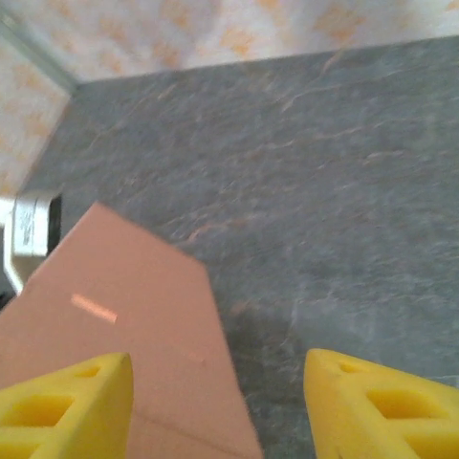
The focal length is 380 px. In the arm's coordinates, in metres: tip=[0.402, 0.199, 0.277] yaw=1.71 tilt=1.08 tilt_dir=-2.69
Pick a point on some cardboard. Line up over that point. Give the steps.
Cardboard: pixel (114, 291)
Spot straight below the gripper: (380, 421)
Gap right in the image ≈ -0.084 m
Gap up in the image ≈ 0.051 m
Image right, in the arm's axes = (cos(yaw), sin(yaw)) = (cos(1.71), sin(1.71)) = (-0.139, 0.990)
Image up, in the arm's axes = (-sin(yaw), cos(yaw)) = (-0.990, -0.139)
Move = gap right × image right + gap up × image up = -0.084 × (-0.139, 0.990) + 0.051 × (-0.990, -0.139) = (-0.039, -0.090) m
Target = tip + move = (0.402, 0.199) + (-0.039, -0.090) = (0.363, 0.109) m
Length of the move = √((-0.039)² + (-0.090)²) = 0.098 m
Lined up before moving (within 0.02 m)? 0.098 ≥ 0.02, so no
